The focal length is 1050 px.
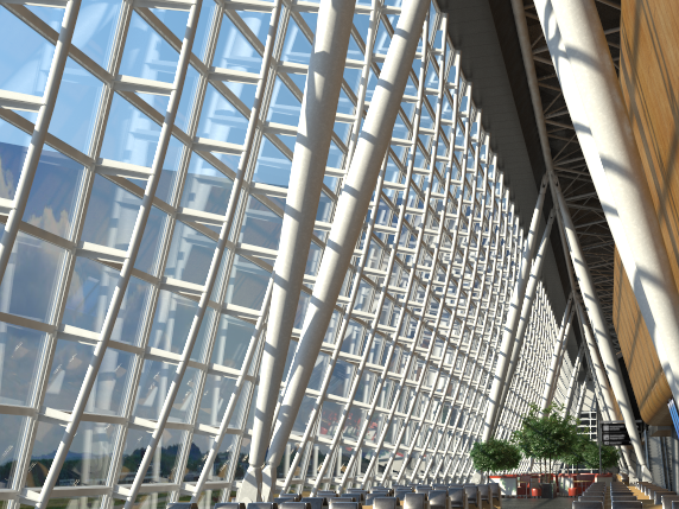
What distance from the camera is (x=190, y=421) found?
18600 millimetres

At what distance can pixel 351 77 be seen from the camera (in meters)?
24.1

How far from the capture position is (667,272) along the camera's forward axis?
15957mm

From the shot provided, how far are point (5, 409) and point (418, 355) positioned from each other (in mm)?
25307

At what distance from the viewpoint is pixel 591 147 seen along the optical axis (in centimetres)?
1927

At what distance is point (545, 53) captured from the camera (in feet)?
134

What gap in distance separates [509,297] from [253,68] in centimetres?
4143

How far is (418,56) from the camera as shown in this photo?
27.6 meters

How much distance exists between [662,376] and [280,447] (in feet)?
37.7

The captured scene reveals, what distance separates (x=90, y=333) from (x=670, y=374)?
31.4 ft

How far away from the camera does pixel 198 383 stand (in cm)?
1869

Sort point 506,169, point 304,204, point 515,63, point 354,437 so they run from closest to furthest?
point 304,204 < point 354,437 < point 515,63 < point 506,169

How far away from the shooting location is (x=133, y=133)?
49.1 feet

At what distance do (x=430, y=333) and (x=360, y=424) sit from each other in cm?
853

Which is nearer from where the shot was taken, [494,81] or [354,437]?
[354,437]

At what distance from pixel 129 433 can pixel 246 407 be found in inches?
202

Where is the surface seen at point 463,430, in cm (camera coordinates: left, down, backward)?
(-559, 787, -4673)

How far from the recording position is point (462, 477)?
55.7 metres

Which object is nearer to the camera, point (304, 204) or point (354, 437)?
point (304, 204)

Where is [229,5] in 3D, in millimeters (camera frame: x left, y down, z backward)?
(1718, -3813, -16945)

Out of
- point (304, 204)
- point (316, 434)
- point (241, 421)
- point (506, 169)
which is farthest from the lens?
point (506, 169)

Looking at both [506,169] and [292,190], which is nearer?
[292,190]

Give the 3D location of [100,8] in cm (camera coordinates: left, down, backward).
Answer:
(302, -305, -1367)
